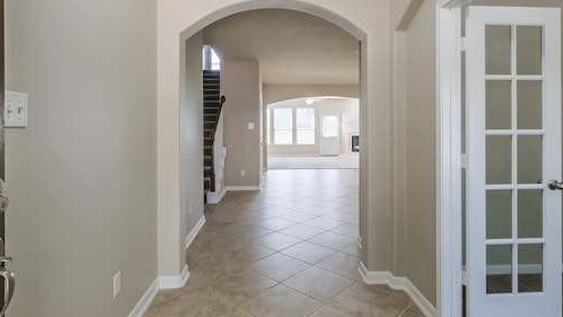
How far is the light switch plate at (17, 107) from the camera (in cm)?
100.9
